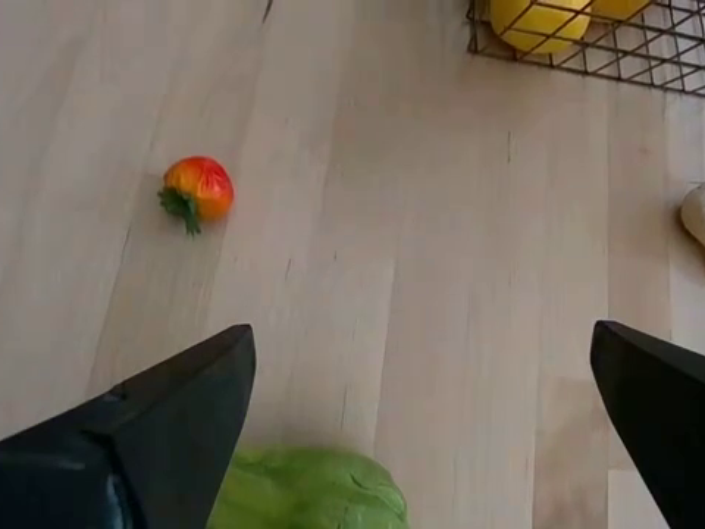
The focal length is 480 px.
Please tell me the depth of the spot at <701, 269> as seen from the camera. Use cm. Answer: 31.4 centimetres.
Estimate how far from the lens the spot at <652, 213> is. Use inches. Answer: About 12.4 inches from the camera.
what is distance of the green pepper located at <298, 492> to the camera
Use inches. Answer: 7.6 inches, roughly.
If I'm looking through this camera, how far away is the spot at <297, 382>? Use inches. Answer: Estimated at 9.9 inches.
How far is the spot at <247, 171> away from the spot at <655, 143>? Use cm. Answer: 28.4 centimetres
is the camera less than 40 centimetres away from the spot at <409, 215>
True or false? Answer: true
